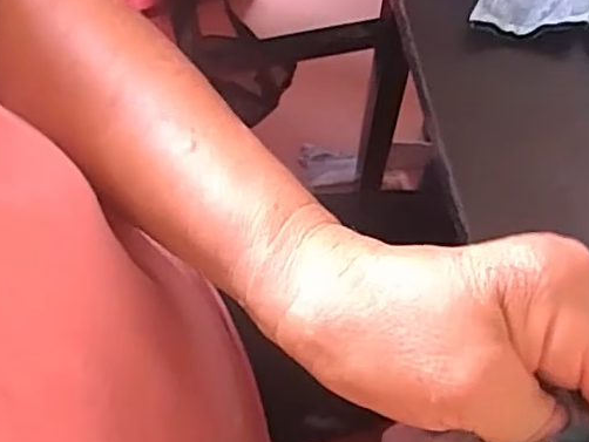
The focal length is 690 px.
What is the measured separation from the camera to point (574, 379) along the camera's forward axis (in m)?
0.19

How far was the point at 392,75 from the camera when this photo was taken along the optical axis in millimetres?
891

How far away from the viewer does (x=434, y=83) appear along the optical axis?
339mm

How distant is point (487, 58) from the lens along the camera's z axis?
0.33 m

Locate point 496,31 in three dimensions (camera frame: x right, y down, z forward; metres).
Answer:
(0.090, -0.083, 0.322)

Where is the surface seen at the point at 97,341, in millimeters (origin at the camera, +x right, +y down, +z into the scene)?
(-67, 42, 232)

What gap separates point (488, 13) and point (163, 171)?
16.8cm

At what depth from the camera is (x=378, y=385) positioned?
195 mm

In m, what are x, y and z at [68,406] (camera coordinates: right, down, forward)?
(-0.070, 0.058, 0.209)

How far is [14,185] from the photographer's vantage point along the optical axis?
8.63 inches

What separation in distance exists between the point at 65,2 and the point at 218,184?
0.11 metres

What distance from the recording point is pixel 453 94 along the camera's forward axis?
33.6cm

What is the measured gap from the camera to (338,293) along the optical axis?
0.675 ft

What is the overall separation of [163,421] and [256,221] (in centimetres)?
9.3

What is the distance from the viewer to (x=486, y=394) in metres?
0.18
